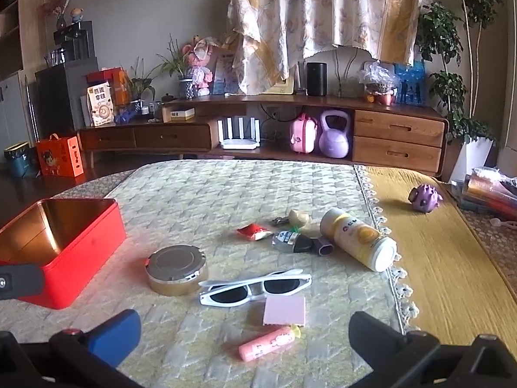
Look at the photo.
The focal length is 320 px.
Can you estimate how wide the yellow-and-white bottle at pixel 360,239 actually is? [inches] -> 1.8 in.
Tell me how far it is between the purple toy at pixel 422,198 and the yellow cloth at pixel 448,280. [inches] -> 7.3 in.
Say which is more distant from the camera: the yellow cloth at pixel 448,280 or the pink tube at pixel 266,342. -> The yellow cloth.
